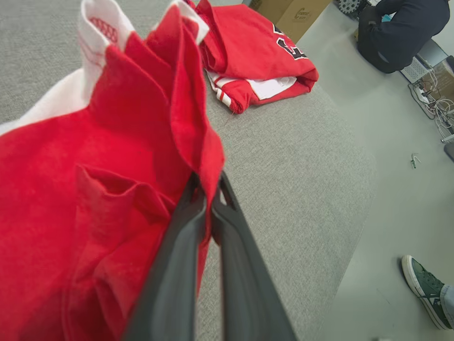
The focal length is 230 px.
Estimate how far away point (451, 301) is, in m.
0.63
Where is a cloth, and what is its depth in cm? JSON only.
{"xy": [36, 207], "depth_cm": 13.7}
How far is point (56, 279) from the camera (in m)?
0.13
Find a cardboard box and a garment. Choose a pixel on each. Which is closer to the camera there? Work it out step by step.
Cardboard box: pixel (292, 14), depth: about 89.9 cm
Garment: pixel (402, 34), depth: about 138.0 cm
Depths: 89.9 < 138.0
Closer to the camera: cardboard box
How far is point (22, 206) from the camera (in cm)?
13.4
